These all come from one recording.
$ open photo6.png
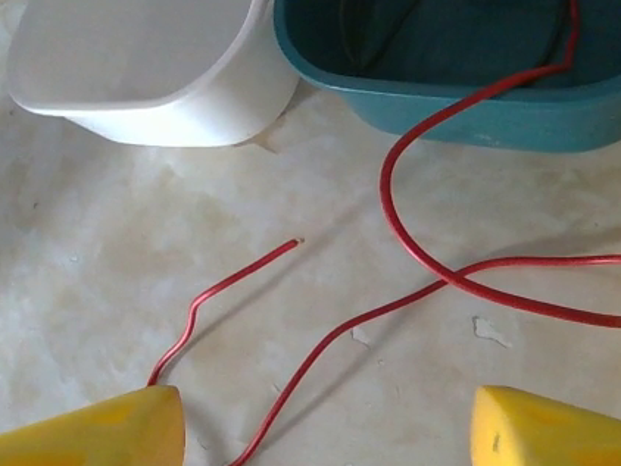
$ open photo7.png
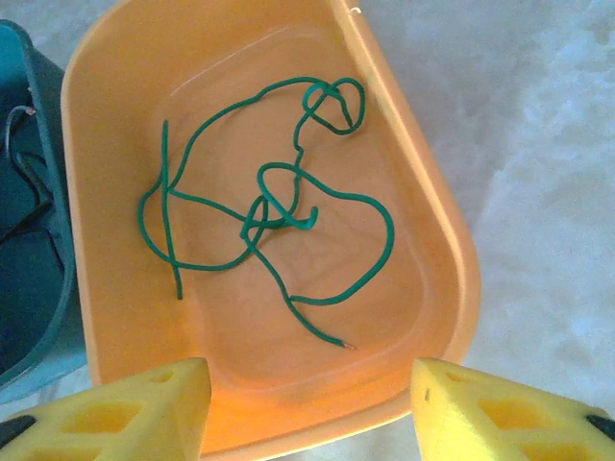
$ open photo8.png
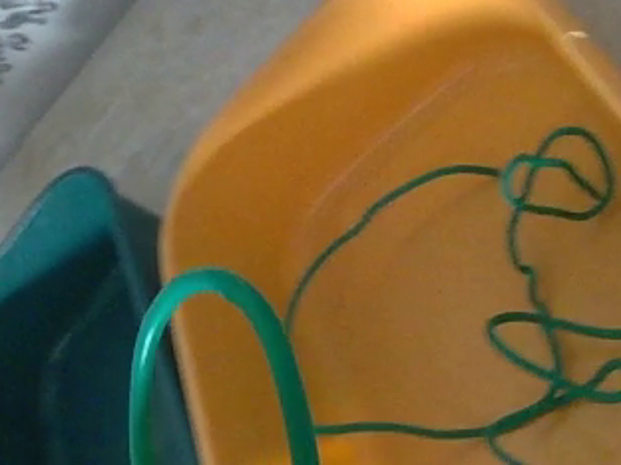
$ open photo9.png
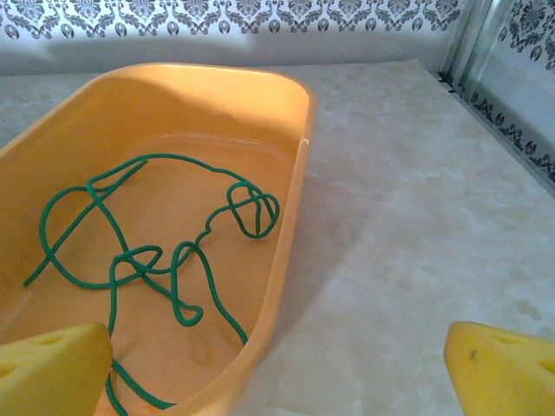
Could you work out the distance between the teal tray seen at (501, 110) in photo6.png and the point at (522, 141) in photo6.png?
0.036 m
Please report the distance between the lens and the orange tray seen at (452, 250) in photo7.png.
0.125 m
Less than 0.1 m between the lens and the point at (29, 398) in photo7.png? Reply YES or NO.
NO
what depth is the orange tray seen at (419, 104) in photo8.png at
0.313 m
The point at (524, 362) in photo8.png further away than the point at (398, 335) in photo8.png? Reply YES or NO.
NO
